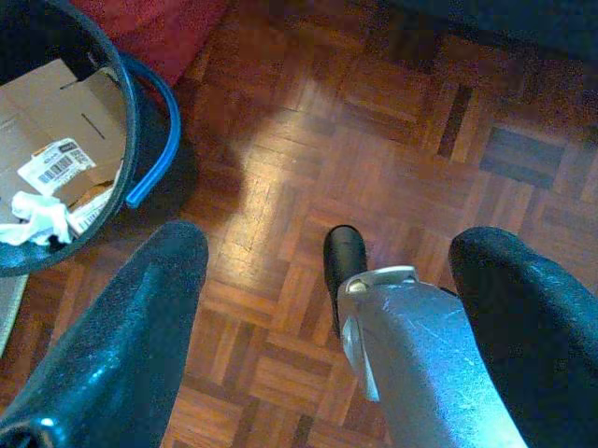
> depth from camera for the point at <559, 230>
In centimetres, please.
62.8 cm.
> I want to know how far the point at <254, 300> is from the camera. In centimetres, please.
65.8 cm.
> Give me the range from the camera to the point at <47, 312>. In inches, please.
26.8 in.
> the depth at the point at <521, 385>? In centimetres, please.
7.2 cm.
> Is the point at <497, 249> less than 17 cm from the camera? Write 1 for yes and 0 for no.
1
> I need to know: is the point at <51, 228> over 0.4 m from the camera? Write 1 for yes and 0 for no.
1
